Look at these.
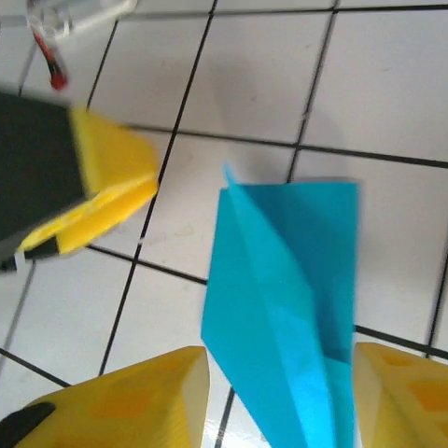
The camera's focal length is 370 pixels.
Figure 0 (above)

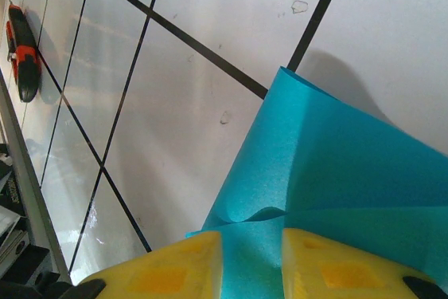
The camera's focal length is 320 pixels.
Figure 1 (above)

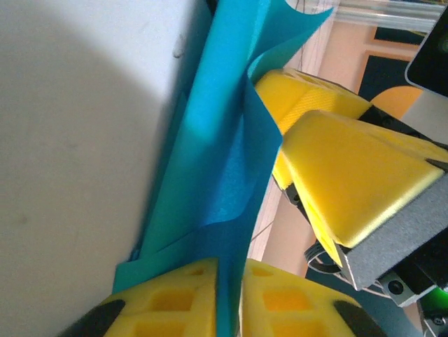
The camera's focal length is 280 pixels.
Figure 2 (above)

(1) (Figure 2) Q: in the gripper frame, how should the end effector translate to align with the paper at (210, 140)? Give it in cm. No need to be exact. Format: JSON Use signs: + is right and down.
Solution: {"right_cm": 0, "down_cm": -5}
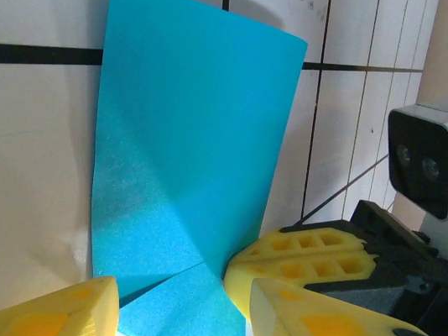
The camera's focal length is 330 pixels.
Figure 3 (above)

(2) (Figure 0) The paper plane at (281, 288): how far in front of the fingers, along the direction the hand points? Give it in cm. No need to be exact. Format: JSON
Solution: {"answer_cm": 10}
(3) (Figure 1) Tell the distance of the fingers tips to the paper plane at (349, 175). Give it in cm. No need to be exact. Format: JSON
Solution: {"answer_cm": 4}
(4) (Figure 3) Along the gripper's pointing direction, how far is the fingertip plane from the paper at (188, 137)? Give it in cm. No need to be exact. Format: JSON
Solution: {"answer_cm": 4}
